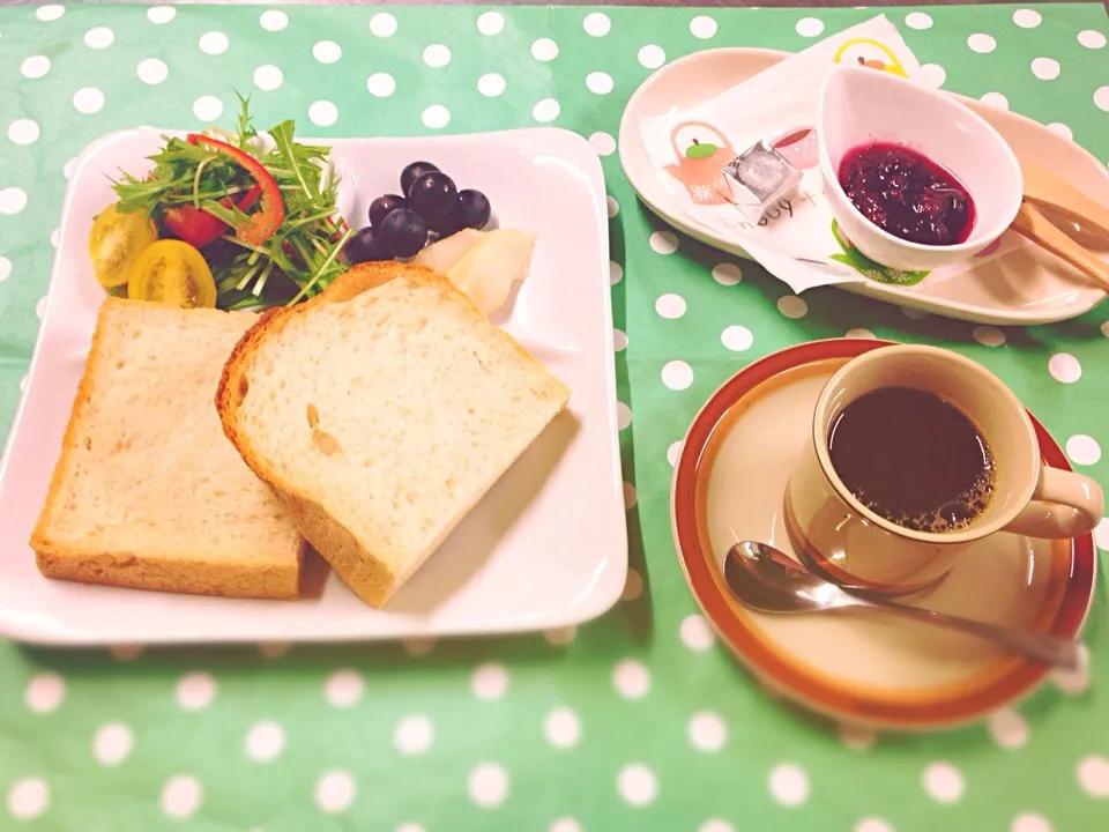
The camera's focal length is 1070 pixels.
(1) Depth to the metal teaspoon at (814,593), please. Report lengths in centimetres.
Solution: The depth is 36.3 centimetres.
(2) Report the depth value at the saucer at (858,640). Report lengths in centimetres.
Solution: It's roughly 36.3 centimetres from the lens.
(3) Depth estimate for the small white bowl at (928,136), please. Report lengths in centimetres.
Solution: I'd estimate 45.8 centimetres.
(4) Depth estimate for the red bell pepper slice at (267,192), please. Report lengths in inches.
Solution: Somewhere near 17.6 inches.
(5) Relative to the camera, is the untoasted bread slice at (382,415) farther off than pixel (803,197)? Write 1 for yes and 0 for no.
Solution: 0
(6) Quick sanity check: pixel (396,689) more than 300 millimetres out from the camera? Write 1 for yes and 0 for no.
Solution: 1
